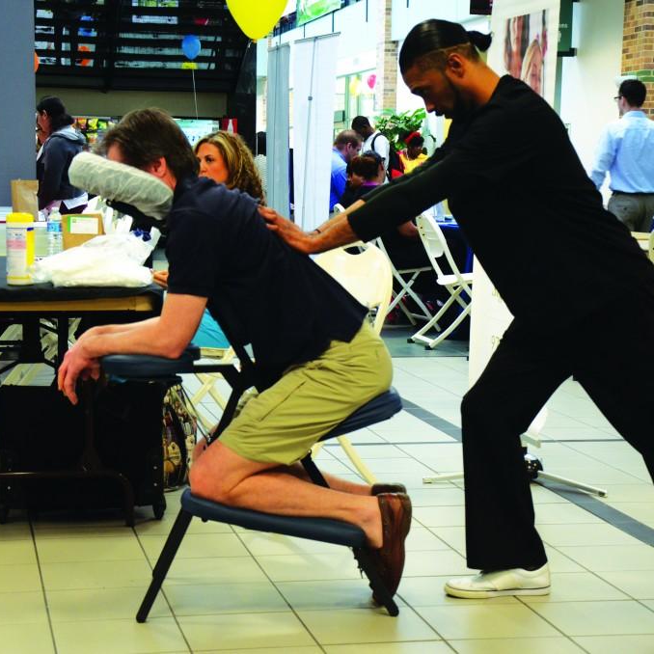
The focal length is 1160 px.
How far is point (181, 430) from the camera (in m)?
4.246
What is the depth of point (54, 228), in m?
4.562
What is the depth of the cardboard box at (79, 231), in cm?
450.0
